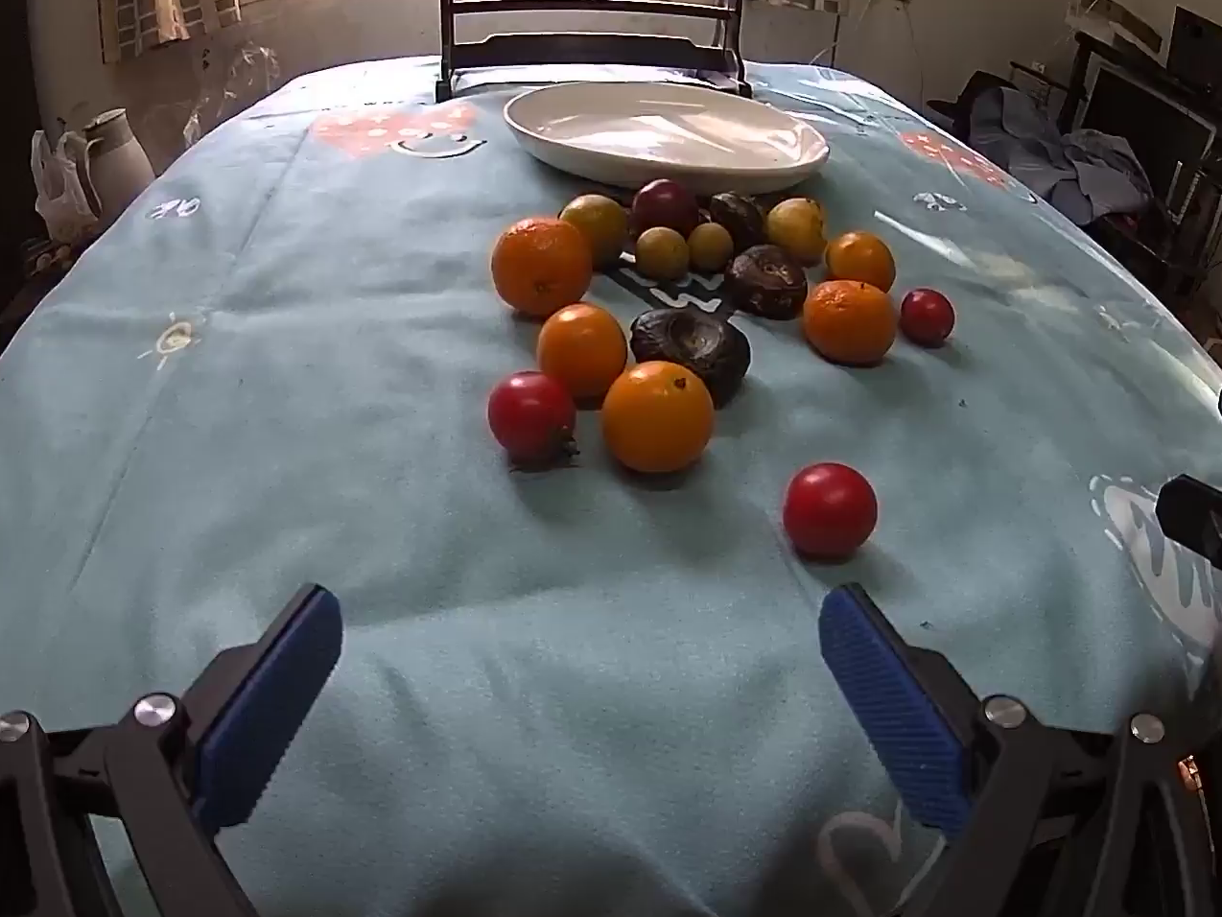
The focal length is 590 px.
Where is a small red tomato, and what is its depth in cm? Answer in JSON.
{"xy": [831, 505], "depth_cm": 16.8}
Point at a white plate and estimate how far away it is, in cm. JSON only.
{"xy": [607, 132], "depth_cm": 45.5}
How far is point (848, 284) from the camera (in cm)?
24.6
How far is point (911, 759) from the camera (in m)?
0.07
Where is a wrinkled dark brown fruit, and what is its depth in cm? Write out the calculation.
Pixel: (693, 340)
Endpoints: (638, 316), (743, 376)
Size in pixels = sqrt((743 - 638)^2 + (376 - 316)^2) = 121 px
Physical size: about 4.8 cm
Depth = focal length * physical size / size in pixels = 590 * 4.8 / 121 = 23.4 cm
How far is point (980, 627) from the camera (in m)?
0.15
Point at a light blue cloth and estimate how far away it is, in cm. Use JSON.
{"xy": [580, 768], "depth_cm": 12.3}
